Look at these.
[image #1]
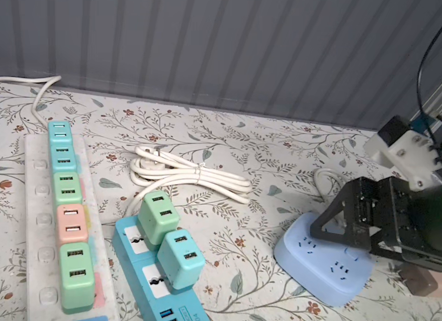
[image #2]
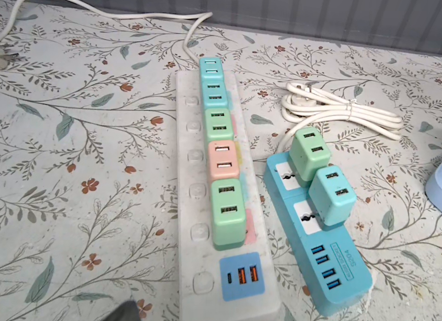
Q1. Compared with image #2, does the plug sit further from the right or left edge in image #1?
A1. right

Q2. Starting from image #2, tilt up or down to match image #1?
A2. up

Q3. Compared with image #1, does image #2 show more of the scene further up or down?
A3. down

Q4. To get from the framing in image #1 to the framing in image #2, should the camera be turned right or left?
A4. left

